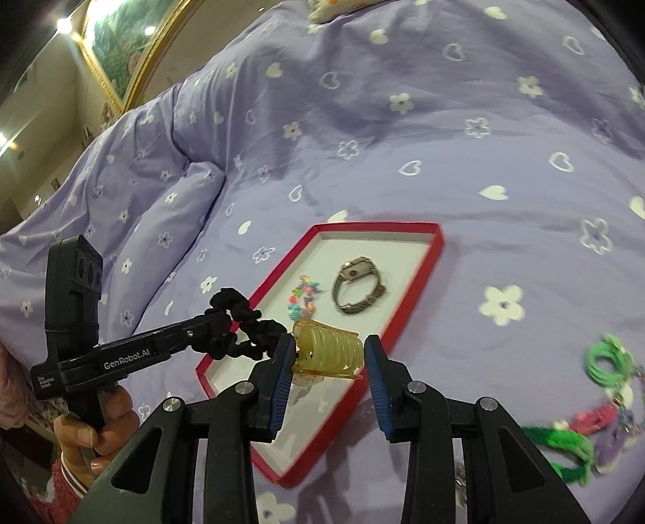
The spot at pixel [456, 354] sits 0.173 m from the camera.
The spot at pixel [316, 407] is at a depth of 0.199 m.
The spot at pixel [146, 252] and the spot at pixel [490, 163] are 0.793 m apart.
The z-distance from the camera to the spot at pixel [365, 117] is 0.387 m.
